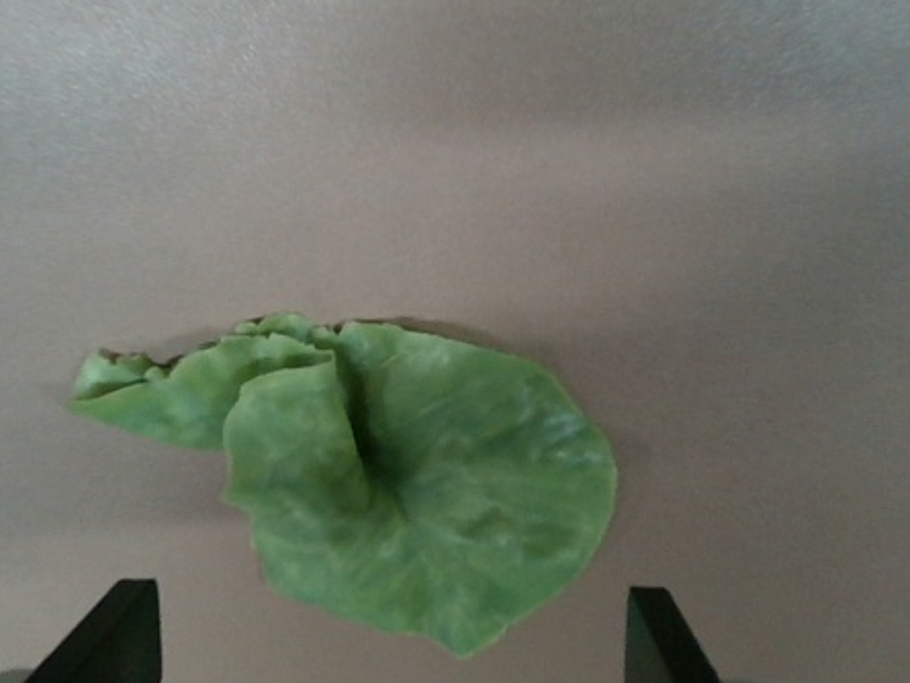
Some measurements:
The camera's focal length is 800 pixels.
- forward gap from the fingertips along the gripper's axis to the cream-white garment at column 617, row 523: cream-white garment not visible
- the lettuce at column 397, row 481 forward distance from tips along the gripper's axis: 6.1 cm
